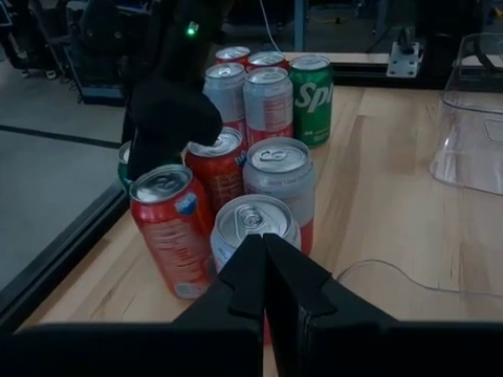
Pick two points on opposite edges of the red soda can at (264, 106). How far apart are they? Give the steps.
True size ≈ 6.3 cm
Opposite edges: (245, 108), (292, 104)
Apparent size = sqrt((292 - 245)^2 + (108 - 104)^2) = 47 px
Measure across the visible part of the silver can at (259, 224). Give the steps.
True size ≈ 5.9 cm
Opposite edges: (210, 239), (291, 215)
Apparent size = sqrt((291 - 210)^2 + (239 - 215)^2) = 84 px
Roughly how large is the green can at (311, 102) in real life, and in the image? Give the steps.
True size ≈ 13.0 cm
Opposite edges: (311, 54), (311, 147)
Apparent size = 147 - 54 = 93 px
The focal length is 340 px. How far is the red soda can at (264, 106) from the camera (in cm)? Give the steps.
Distance = focal length * true size / apparent size = 340 * 6.3 / 47 = 45.6 cm
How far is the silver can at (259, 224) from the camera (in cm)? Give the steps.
Distance = focal length * true size / apparent size = 340 * 5.9 / 84 = 23.9 cm
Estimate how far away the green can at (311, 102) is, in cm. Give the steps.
Distance = focal length * true size / apparent size = 340 * 13.0 / 93 = 47.5 cm
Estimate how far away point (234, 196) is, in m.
0.33
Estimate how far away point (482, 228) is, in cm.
35.9
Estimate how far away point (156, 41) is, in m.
0.26
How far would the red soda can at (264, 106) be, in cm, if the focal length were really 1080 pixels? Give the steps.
Distance = focal length * true size / apparent size = 1080 * 6.3 / 47 = 144.8 cm
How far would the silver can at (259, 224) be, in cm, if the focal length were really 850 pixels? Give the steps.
Distance = focal length * true size / apparent size = 850 * 5.9 / 84 = 59.7 cm
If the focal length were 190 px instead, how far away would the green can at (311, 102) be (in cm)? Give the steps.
Distance = focal length * true size / apparent size = 190 * 13.0 / 93 = 26.6 cm
